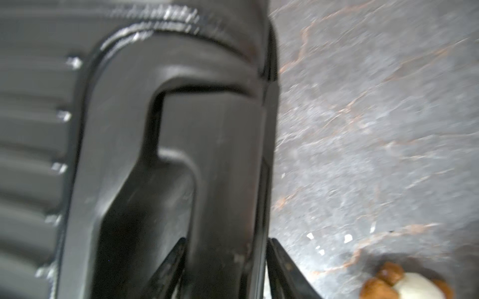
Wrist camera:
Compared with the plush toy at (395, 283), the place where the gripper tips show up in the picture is higher.
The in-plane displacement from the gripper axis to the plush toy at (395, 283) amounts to 192 millimetres to the right and 133 millimetres down.
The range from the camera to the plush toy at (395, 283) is 198 millimetres.
